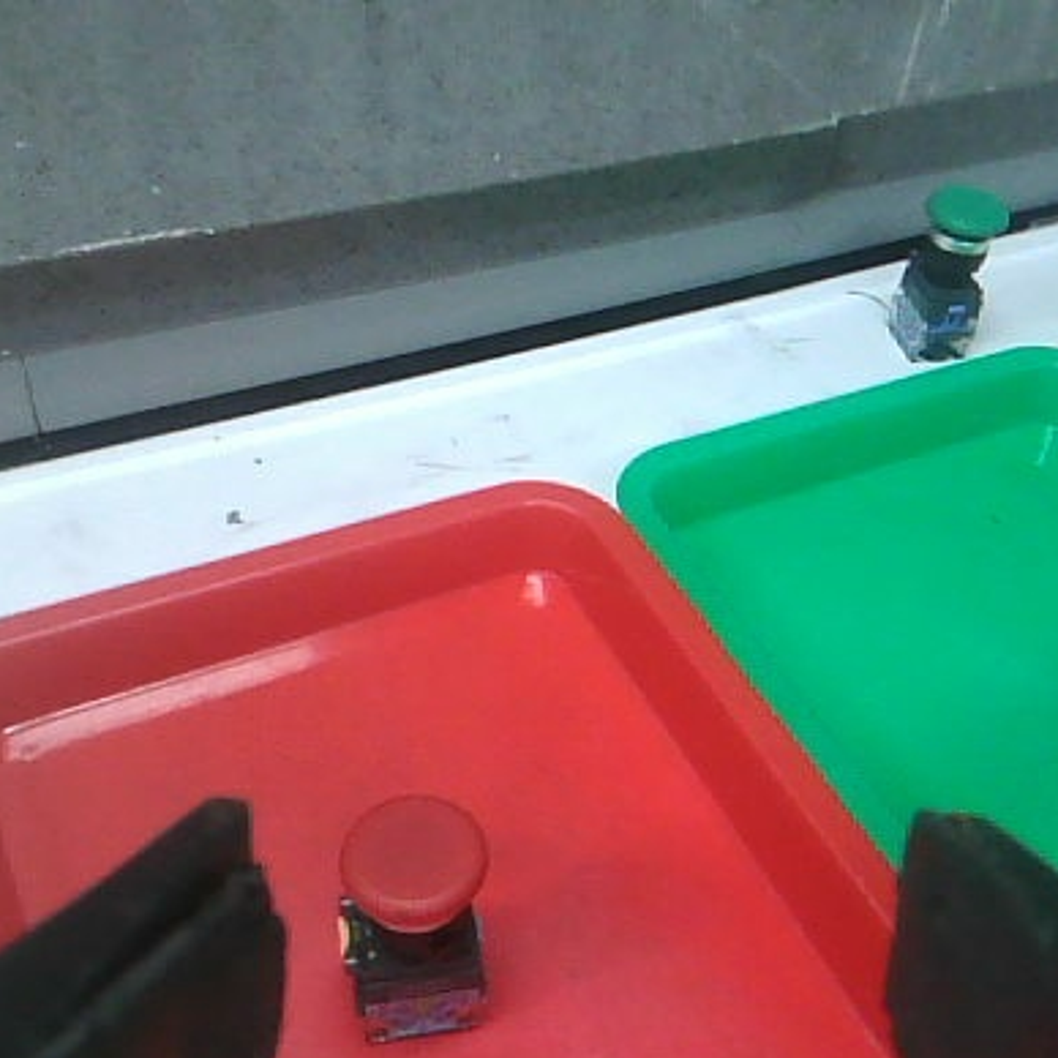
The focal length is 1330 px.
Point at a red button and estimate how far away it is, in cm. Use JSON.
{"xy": [418, 846], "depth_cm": 34.7}
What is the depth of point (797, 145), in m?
0.62
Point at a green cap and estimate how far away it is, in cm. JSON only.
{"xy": [963, 211], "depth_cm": 62.1}
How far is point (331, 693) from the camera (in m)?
0.48
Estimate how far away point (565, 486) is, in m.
0.52
